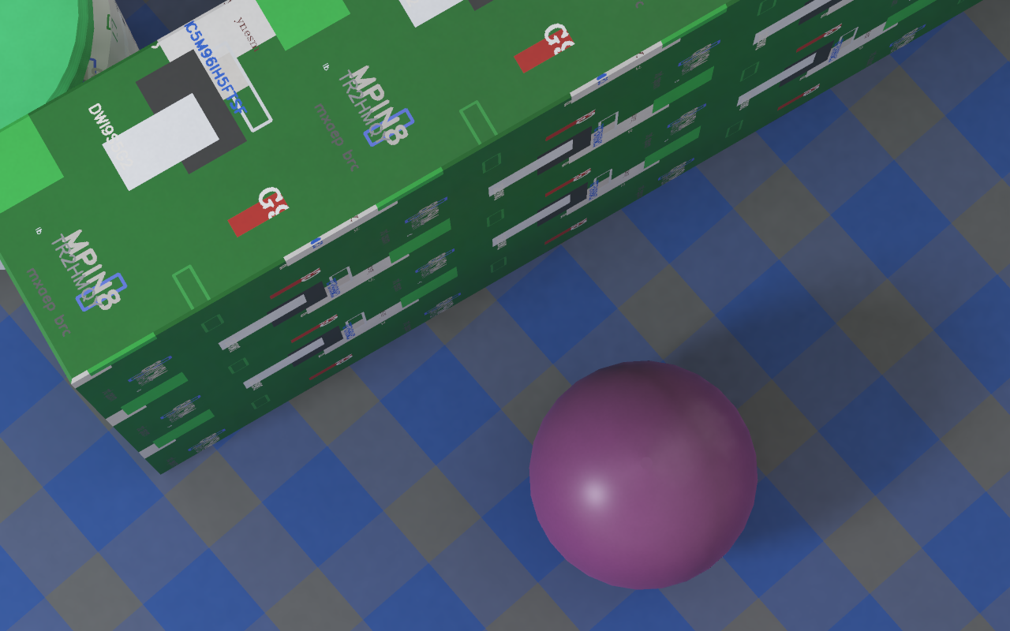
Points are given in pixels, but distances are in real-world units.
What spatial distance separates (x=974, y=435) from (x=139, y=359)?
259mm

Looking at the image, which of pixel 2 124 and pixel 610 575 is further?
pixel 610 575

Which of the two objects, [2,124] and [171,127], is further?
[2,124]

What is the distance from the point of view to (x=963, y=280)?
0.953 m

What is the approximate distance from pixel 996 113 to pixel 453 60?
0.232 meters

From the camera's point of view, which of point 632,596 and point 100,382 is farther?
point 632,596

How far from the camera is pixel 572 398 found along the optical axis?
0.908m

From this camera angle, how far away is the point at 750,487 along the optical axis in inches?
35.73

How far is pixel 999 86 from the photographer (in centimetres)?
96.1

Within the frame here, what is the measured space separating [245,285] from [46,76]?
0.305 feet

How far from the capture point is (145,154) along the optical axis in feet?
2.532

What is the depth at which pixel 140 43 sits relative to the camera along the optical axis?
964 millimetres

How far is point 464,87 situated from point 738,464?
0.167 metres

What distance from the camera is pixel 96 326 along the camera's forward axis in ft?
2.515

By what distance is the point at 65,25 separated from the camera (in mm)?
834

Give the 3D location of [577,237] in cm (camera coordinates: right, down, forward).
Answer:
(1.9, -2.0, 95.6)

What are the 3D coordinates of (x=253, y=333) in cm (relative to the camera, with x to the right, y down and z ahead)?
(-5.6, 0.4, 82.8)
